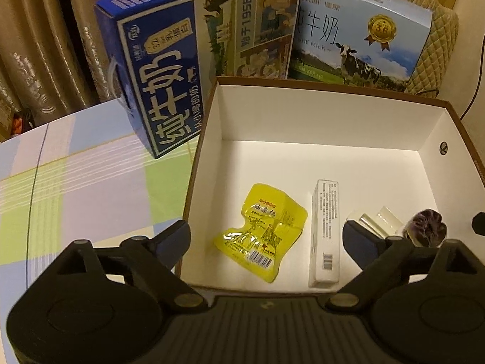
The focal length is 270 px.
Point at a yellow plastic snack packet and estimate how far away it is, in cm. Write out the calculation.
Location: (274, 217)
Opposite edges: (242, 214), (290, 247)
Size in pixels = √((290 − 242)² + (247 − 214)²) = 58 px
Actual size ≈ 6.9 cm
Depth = focal length × actual size ÷ size in pixels = 270 × 6.9 ÷ 58 = 32.1 cm
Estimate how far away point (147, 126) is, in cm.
32.2
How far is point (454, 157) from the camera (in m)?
0.316
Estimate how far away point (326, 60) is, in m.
0.449
